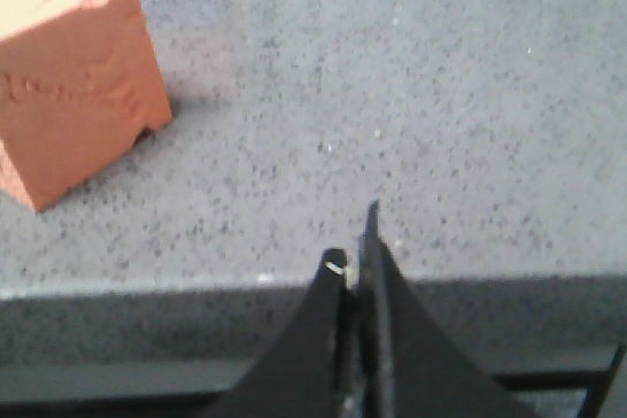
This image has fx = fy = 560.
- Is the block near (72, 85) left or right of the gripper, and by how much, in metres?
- Left 0.095 metres.
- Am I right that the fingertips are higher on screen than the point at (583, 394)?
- Yes.
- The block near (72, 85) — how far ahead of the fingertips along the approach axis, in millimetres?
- 86 millimetres.
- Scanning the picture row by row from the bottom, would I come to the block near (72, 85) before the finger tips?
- No.
